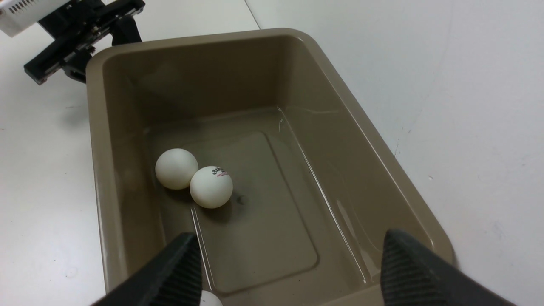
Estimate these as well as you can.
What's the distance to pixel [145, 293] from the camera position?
3.2 inches
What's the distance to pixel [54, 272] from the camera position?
12.4 inches
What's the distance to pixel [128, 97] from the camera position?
14.8 inches
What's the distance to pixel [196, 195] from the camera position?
13.6 inches
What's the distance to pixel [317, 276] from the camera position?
13.2 inches
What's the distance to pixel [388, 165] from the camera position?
11.9 inches
